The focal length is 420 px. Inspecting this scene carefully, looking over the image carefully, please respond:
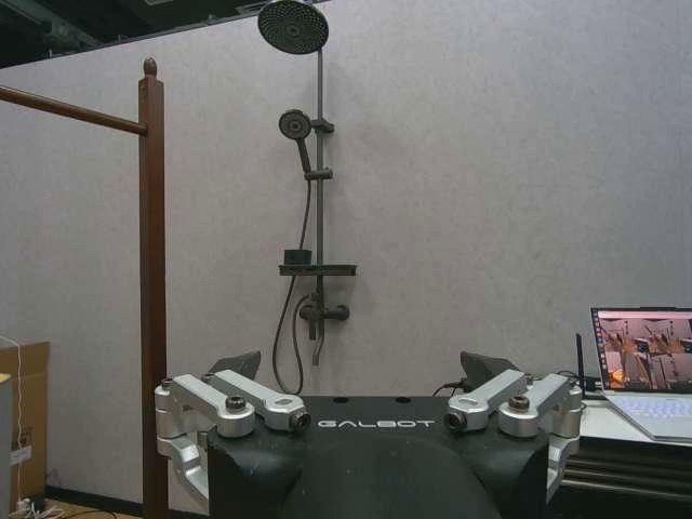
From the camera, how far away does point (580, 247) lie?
141.9 cm

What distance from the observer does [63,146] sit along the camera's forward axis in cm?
212.5

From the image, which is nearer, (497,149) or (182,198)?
(497,149)

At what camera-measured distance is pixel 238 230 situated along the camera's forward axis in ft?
5.935

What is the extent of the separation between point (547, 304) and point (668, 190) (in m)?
0.516

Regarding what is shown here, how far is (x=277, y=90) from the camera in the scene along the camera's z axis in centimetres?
176.9

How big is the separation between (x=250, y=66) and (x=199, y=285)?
975mm

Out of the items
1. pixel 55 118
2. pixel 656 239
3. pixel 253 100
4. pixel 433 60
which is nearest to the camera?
pixel 656 239

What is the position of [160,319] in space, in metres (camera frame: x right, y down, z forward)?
(-0.378, 0.120, 0.880)

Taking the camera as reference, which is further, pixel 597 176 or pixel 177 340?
pixel 177 340

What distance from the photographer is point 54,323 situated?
211.5 centimetres

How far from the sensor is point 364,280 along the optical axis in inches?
64.52

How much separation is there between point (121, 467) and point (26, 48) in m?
4.716

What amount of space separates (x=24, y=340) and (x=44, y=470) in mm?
662

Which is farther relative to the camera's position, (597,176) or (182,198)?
(182,198)

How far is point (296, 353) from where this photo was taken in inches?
64.03

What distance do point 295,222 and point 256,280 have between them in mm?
297

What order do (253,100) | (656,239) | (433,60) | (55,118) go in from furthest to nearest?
(55,118) > (253,100) > (433,60) > (656,239)

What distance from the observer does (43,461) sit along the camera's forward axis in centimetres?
207.4

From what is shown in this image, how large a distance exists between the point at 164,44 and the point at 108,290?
3.867ft

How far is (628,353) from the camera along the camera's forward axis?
1.149m

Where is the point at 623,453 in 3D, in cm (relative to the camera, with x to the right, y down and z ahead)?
(62.3, 42.5, 93.1)

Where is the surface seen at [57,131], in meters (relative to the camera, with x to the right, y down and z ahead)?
(-1.447, -0.667, 2.137)
